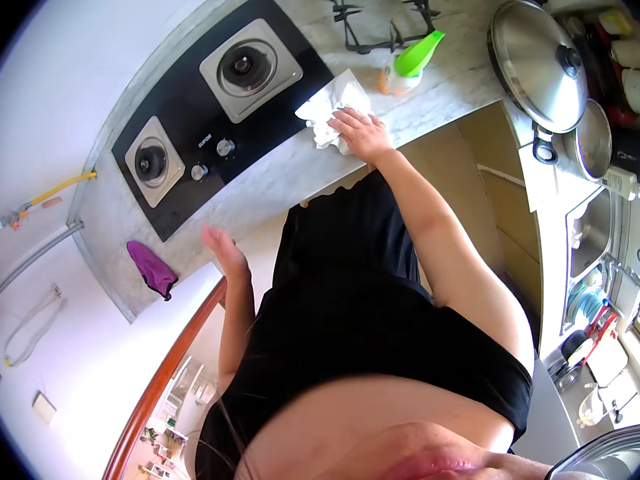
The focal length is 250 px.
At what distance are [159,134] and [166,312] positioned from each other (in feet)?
5.48

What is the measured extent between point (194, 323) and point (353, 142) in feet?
4.45

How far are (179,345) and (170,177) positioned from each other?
1.06 metres

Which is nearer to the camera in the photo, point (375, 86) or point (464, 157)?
point (375, 86)

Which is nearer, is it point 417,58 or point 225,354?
point 417,58

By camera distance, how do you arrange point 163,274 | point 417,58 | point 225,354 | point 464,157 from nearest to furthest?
1. point 417,58
2. point 225,354
3. point 163,274
4. point 464,157

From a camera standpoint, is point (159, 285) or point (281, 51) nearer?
point (281, 51)

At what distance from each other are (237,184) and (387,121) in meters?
0.41

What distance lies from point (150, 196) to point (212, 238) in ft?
1.34

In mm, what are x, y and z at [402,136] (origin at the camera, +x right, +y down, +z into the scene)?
(190, -243, 511)

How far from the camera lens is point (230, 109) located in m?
0.52

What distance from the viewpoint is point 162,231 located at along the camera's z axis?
5.830 feet

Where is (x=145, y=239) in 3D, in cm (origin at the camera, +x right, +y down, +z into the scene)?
(-65.3, -0.9, 74.5)

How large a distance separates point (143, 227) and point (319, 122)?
70.6cm

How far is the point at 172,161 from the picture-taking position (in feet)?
1.93

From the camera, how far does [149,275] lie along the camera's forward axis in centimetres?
77.0

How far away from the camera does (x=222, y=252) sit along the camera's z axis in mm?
447

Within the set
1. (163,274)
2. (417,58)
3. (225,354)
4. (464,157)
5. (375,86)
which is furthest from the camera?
(464,157)

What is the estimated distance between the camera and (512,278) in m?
1.33

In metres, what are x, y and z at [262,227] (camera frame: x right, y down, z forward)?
(-0.350, -0.076, 1.468)

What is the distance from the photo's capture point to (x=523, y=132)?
439 millimetres

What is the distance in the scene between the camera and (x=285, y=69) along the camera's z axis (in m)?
0.47

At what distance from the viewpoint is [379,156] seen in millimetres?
478
